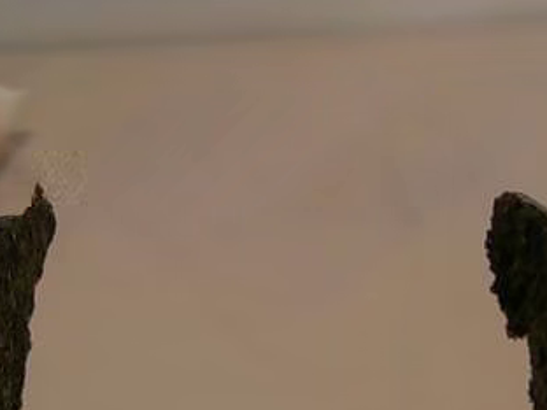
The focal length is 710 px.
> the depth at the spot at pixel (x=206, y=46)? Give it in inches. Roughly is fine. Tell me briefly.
The distance between the lens and the spot at pixel (x=206, y=46) is 34 inches.
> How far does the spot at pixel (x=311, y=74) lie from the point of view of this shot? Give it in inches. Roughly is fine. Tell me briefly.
The camera is separated from the spot at pixel (x=311, y=74) by 31 inches.
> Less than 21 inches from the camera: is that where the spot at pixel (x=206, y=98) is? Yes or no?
No.
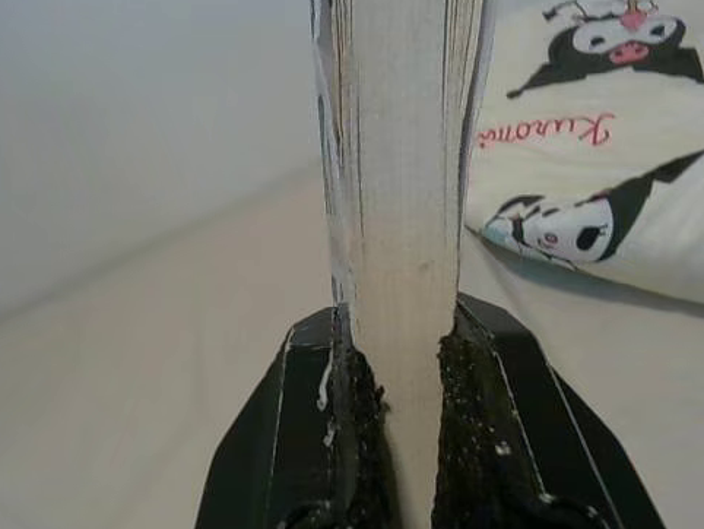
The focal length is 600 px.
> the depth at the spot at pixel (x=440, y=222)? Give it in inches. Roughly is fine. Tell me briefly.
The distance between the lens and the spot at pixel (x=440, y=222) is 3 inches.
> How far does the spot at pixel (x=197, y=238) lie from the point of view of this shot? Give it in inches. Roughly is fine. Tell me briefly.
The camera is separated from the spot at pixel (x=197, y=238) by 33 inches.
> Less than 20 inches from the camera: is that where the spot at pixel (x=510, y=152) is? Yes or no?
No.
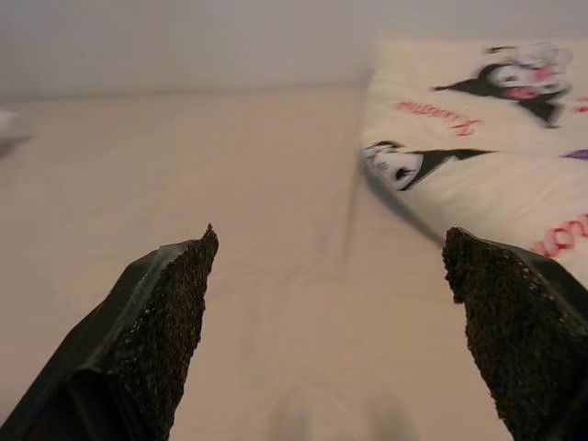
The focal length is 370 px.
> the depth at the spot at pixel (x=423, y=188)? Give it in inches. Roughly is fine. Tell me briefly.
The distance between the lens and the spot at pixel (x=423, y=188) is 17 inches.
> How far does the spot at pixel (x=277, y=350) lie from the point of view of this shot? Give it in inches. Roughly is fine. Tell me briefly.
The camera is separated from the spot at pixel (x=277, y=350) by 15 inches.
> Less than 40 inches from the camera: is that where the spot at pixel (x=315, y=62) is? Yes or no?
Yes.
